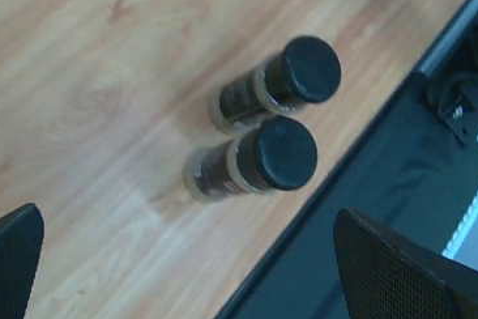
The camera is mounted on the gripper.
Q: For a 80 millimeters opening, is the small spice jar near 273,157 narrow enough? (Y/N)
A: Y
